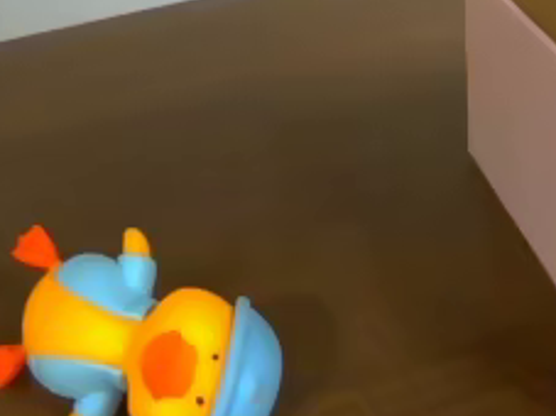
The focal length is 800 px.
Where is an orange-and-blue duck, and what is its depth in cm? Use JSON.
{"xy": [177, 356], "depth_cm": 27.0}
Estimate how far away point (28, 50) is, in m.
0.607
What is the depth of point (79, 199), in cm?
42.4
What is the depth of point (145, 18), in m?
0.614
